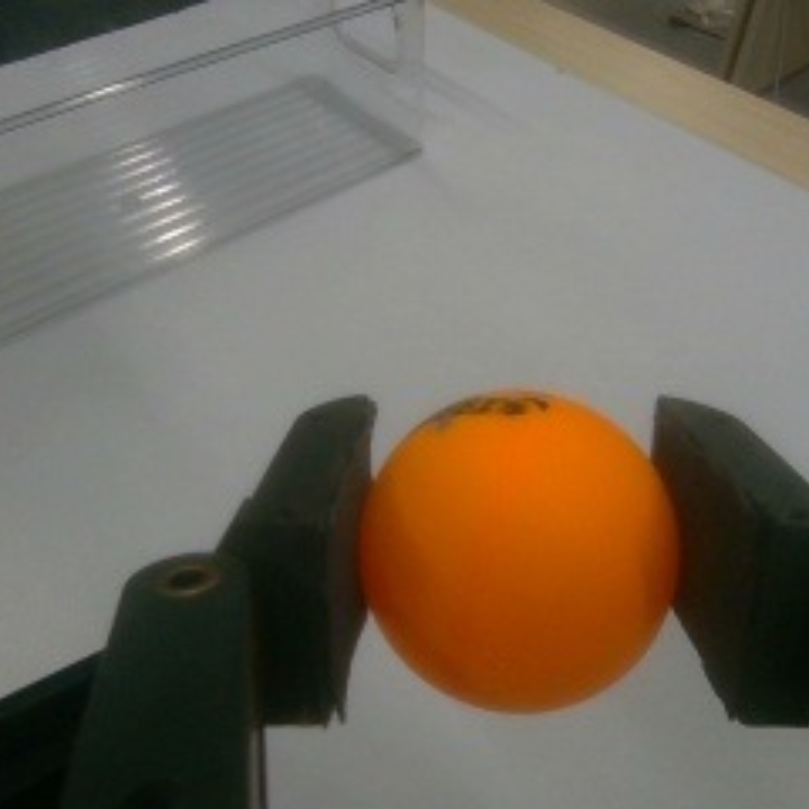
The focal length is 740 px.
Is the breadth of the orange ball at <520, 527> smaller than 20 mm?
No

